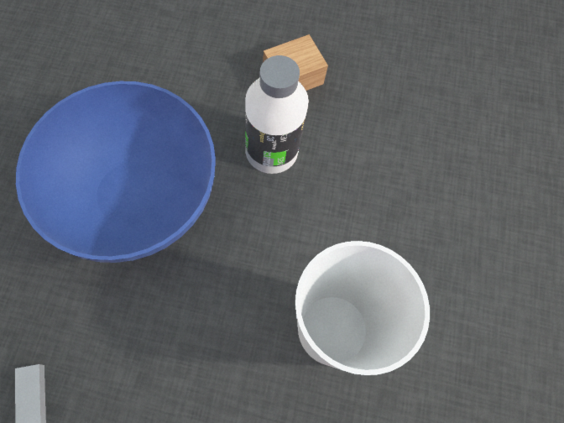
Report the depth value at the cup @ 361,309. 428 mm
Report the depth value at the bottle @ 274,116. 394 mm
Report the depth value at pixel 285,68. 377 mm
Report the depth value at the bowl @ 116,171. 466 mm
